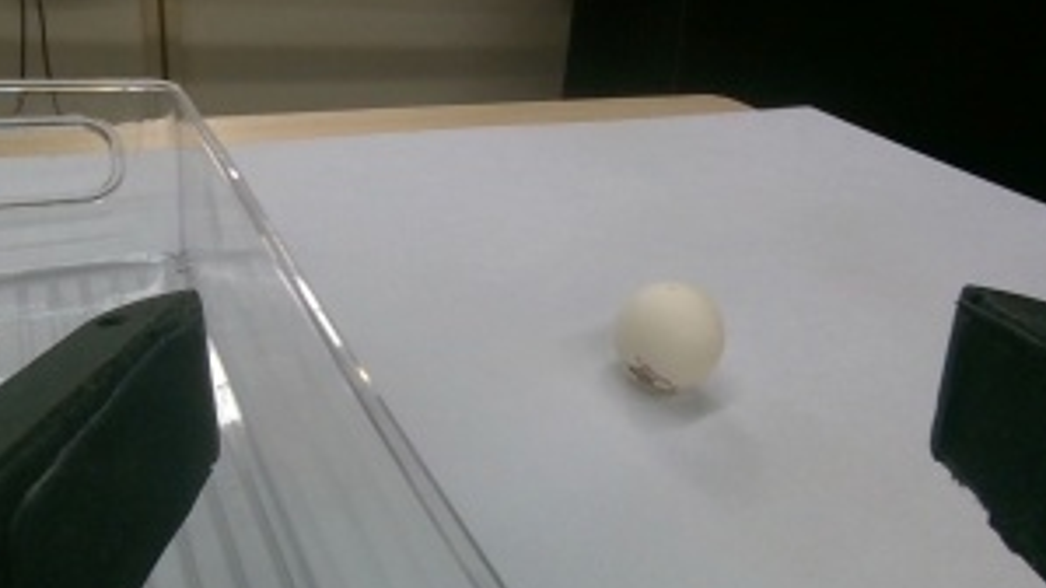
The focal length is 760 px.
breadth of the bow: no bow in view
ball pixel: (666, 334)
